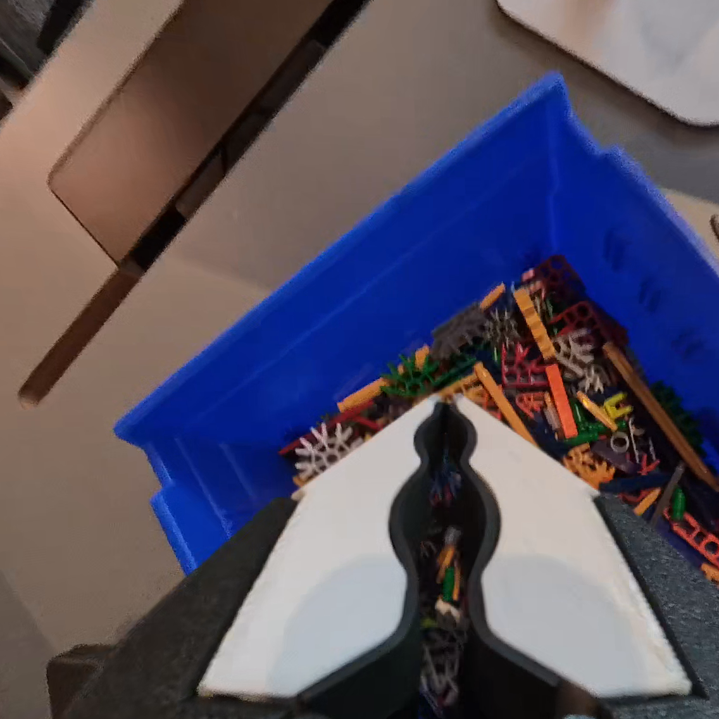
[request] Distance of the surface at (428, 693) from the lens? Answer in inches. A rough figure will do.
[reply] 9in.
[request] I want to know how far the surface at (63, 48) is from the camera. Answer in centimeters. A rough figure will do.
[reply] 45cm.
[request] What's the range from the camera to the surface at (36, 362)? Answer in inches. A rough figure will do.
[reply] 16in.
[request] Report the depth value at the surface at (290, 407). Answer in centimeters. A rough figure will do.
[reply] 27cm.
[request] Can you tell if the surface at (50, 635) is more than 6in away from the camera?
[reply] Yes.
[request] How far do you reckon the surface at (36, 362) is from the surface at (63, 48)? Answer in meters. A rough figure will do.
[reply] 0.22m.
